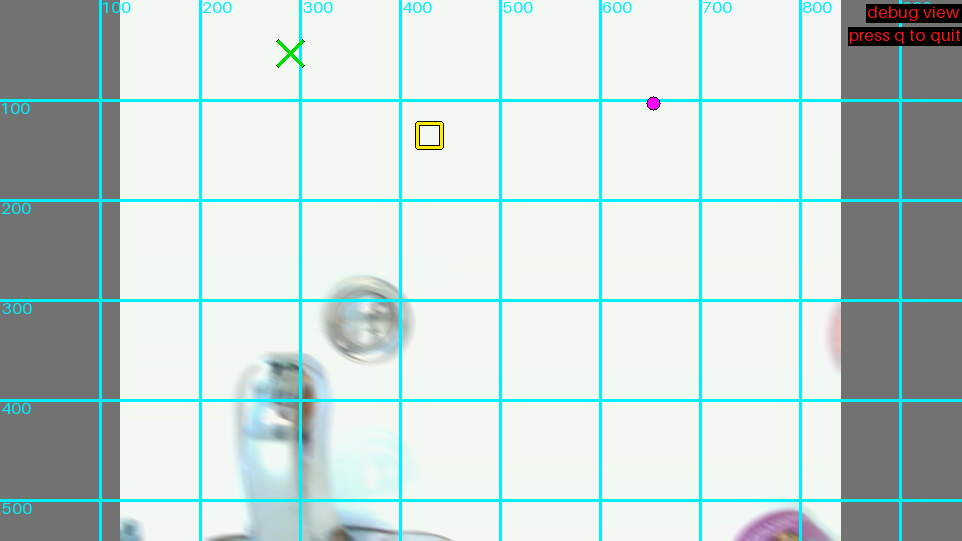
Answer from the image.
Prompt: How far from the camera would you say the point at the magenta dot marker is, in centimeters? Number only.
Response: 44.9

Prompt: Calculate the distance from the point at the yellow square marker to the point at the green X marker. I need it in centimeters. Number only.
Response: 10.0

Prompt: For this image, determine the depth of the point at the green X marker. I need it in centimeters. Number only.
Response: 43.4

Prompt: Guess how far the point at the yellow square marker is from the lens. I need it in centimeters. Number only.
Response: 44.2

